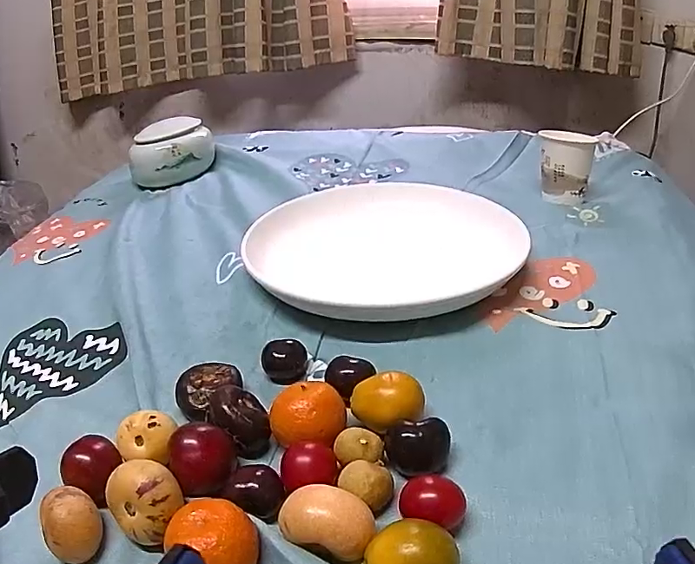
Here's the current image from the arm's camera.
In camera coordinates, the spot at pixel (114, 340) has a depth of 428 millimetres.
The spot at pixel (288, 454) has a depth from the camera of 273 millimetres.
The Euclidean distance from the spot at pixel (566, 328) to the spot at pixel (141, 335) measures 340 millimetres.
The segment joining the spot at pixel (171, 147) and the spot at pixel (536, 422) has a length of 655 millimetres.
